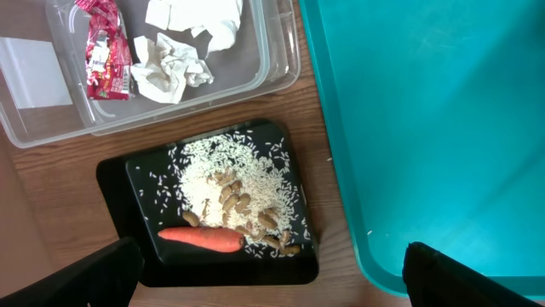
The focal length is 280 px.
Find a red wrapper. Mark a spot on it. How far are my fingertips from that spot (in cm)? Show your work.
Where the fingertips would meet: at (270, 252), depth ~ 9.5 cm
Red wrapper: at (107, 52), depth ~ 32.6 cm
Ahead = object depth - fingertip depth = 32.6 - 9.5 = 23.1 cm
Right of the fingertips ~ -19.6 cm
Down from the fingertips ~ -15.5 cm
Distance = sqrt(ahead**2 + right**2 + down**2) = sqrt(23.1**2 + (-19.6)**2 + (-15.5)**2) = 34.0 cm
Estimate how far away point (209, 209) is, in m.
0.35
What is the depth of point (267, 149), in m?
0.32
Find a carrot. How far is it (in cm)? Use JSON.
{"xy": [199, 240], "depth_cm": 35.8}
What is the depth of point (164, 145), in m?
0.36
